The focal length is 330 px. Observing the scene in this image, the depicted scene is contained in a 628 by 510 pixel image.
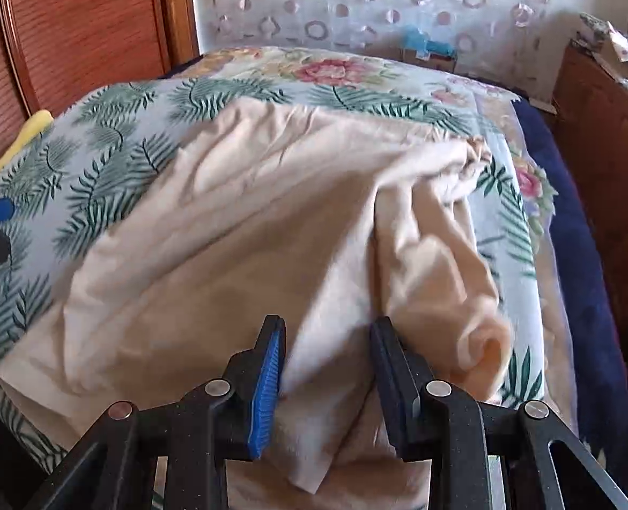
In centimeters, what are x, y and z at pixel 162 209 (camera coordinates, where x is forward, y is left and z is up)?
(22.3, 11.1, 3.2)

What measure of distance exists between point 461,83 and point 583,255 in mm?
827

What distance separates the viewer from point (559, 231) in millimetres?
580

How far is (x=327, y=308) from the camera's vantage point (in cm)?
11.6

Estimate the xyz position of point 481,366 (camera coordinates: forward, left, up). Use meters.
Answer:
(0.095, -0.055, -0.037)

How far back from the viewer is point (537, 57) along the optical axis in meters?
1.344

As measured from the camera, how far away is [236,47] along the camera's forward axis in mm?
1190

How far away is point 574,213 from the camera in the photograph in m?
0.613

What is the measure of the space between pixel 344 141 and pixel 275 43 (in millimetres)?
2050

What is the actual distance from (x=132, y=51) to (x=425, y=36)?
152.2cm

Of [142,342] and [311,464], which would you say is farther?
[142,342]

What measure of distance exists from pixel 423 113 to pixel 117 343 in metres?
0.365

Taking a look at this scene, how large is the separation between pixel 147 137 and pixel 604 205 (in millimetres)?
1574

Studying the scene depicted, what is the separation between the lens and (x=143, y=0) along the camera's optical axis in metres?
0.880

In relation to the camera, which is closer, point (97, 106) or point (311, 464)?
point (311, 464)

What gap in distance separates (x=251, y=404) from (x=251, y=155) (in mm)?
224

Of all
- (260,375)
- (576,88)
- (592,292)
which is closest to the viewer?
(260,375)

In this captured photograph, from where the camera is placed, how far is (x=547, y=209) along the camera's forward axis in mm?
621

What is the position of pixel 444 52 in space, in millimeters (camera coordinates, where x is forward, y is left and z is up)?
(1459, -703, 1098)

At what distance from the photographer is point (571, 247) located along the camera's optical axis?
0.550 m

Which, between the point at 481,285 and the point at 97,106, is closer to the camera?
the point at 481,285

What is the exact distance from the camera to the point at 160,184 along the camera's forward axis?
0.244 metres

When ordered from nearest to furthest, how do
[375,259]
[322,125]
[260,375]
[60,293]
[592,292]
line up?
[260,375], [375,259], [60,293], [322,125], [592,292]
